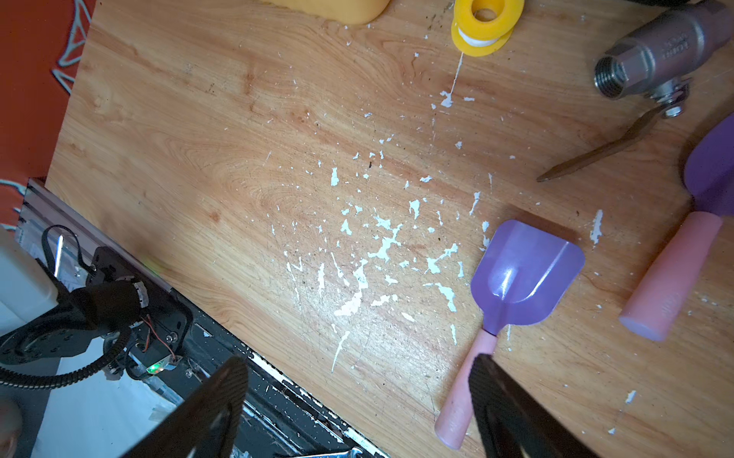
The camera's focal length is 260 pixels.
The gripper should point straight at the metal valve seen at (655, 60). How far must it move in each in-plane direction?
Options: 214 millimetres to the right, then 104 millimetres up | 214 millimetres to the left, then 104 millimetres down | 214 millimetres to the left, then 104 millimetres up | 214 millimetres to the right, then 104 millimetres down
214 millimetres to the right, then 104 millimetres up
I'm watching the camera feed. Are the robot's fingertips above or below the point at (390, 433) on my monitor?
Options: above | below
above
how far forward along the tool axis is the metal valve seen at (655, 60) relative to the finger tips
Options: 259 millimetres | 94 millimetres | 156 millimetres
156 millimetres
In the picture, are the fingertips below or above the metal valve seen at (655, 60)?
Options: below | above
below
